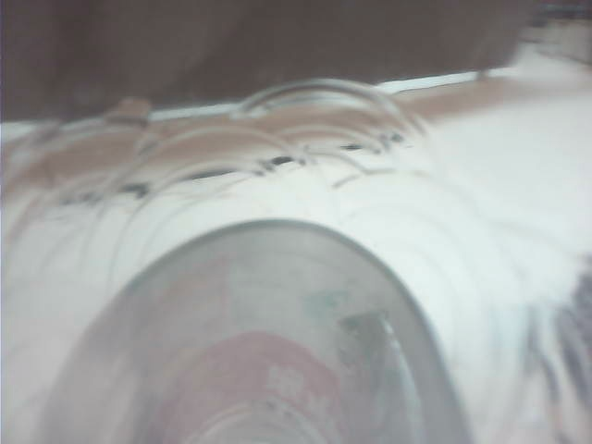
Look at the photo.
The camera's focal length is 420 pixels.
Looking through the camera, the point at (516,217) is about 38.6 centimeters away.
The point at (499,194) lies at roughly 41.9 centimeters from the camera.
The scene depth at the point at (77,89) is 40.7 centimeters.
The vector from the point at (77,89) to the point at (208,66) has a length of 13.2 centimeters.
Of the pair the point at (496,185) and the point at (380,80), the one farther out is the point at (380,80).
The distance of the point at (516,217) from the point at (380,80) is about 30.1 centimeters.
From the look of it, the point at (63,239) is 31.1 centimeters from the camera.
